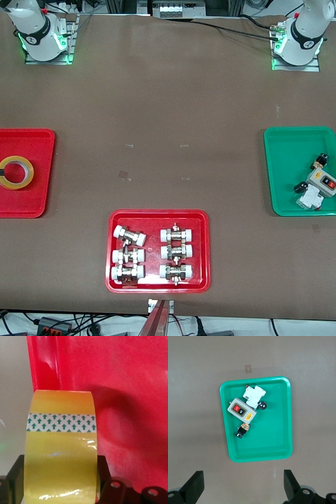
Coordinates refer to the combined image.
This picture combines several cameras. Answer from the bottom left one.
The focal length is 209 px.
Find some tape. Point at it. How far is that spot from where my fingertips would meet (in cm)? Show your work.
Where the fingertips would meet: pixel (63, 466), depth ~ 16.4 cm
Tape: pixel (60, 449), depth ~ 13.0 cm
Ahead = object depth - fingertip depth = 13.0 - 16.4 = -3.4 cm
Right of the fingertips ~ 0.1 cm
Down from the fingertips ~ -2.3 cm
Total distance = sqrt(ahead**2 + right**2 + down**2) = sqrt((-3.4)**2 + 0.1**2 + (-2.3)**2) = 4.1 cm
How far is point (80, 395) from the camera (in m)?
0.161
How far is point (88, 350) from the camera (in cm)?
22.0
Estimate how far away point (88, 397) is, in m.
0.157
